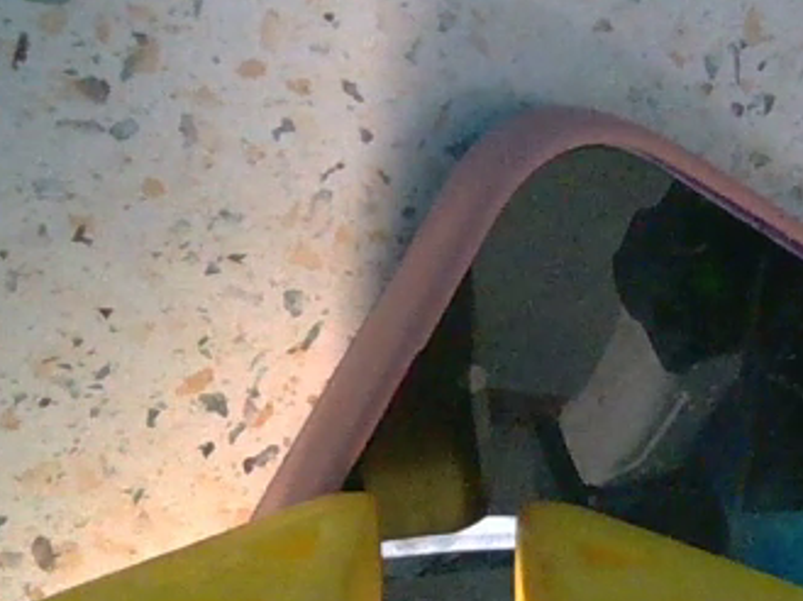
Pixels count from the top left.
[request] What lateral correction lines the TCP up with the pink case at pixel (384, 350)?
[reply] Probably 0.6 centimeters left.
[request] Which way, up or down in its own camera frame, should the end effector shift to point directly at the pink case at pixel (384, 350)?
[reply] The gripper should go up.
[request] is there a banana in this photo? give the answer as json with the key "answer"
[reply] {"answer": "no"}
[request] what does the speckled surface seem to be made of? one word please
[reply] terrazzo
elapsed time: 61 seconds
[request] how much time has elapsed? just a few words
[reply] 61 seconds
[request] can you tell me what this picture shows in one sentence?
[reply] a close-up of a rounded corner of a dark, glossy, reflective object with a pinkish rim, lying on a pale speckled surface, with two yellow gripper fingers at the bottom.
